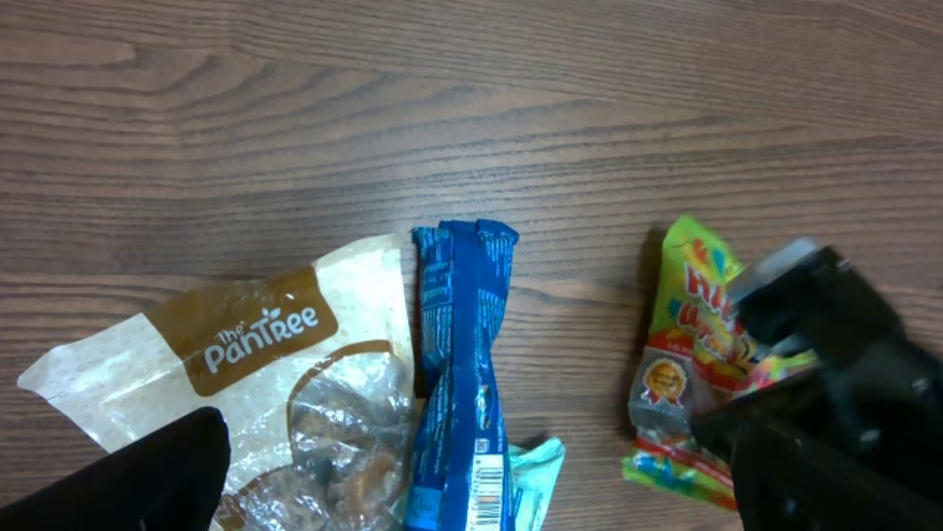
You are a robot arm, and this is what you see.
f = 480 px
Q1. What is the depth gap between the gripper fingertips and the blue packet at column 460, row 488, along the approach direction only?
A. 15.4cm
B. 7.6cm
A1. B

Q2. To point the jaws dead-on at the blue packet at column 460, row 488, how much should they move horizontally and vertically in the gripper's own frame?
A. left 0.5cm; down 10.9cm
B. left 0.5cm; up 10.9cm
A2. A

